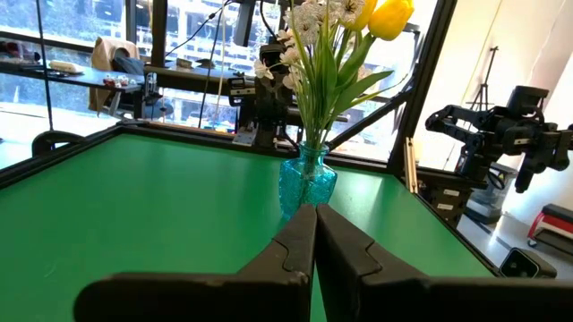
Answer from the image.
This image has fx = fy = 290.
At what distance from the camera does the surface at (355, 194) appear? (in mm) The surface at (355, 194) sits about 640 millimetres away.
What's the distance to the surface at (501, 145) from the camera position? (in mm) Roughly 748 millimetres from the viewpoint.
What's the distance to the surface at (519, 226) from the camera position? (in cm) I'd estimate 287.1 centimetres.
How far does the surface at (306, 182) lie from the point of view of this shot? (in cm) It's about 43.4 centimetres away.
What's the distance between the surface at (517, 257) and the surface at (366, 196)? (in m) approx 0.290 metres
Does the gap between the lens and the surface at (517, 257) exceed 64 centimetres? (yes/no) No
